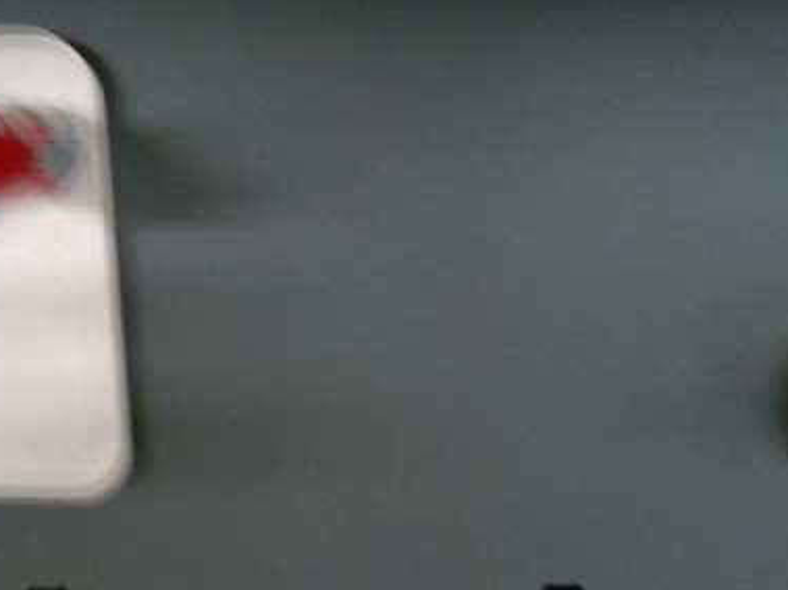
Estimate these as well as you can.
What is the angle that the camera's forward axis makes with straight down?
13 deg
